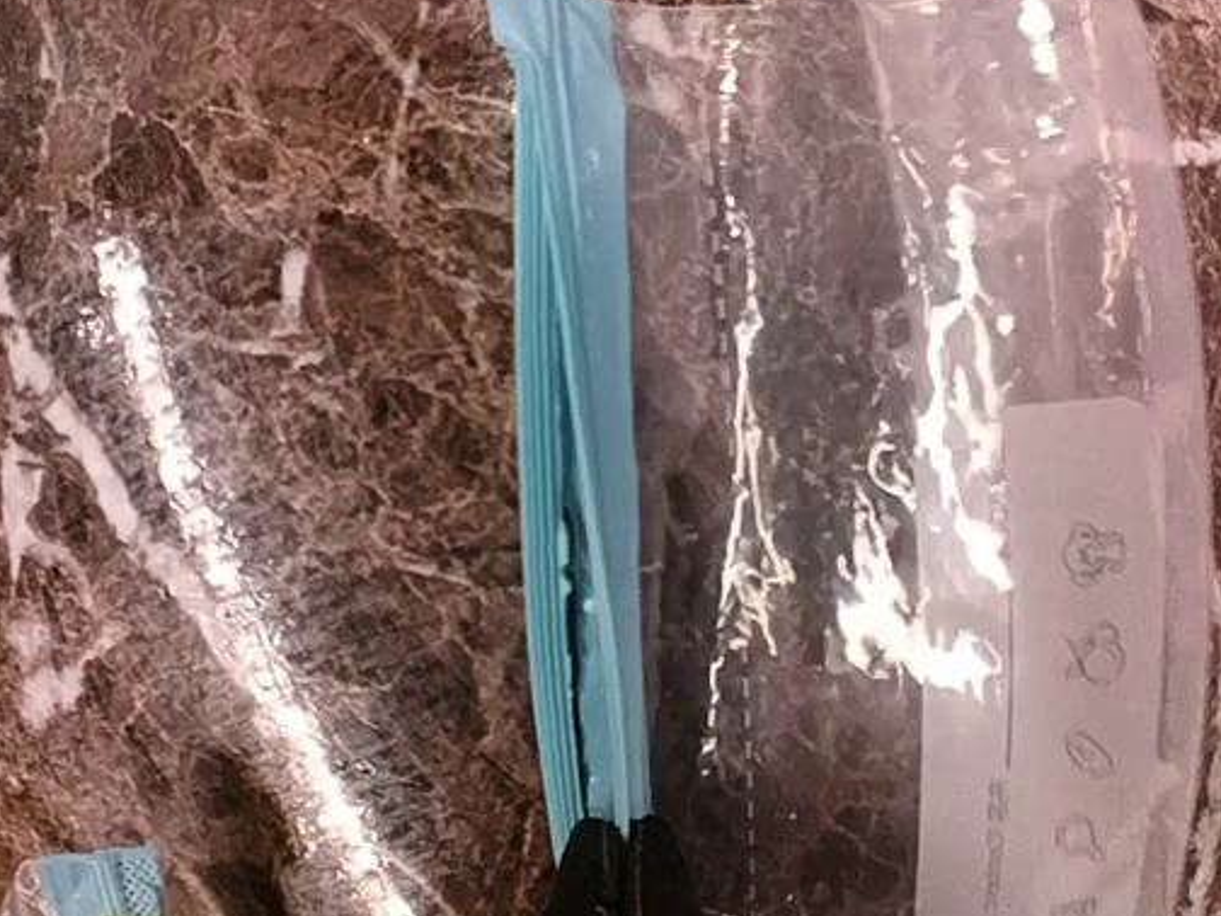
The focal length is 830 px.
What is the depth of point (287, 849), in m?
0.100
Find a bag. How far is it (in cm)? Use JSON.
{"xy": [866, 427], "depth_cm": 10.0}
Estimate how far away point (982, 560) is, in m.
0.099
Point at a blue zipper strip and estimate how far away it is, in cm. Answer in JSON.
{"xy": [553, 30], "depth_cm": 10.0}
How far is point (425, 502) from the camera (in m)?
0.100
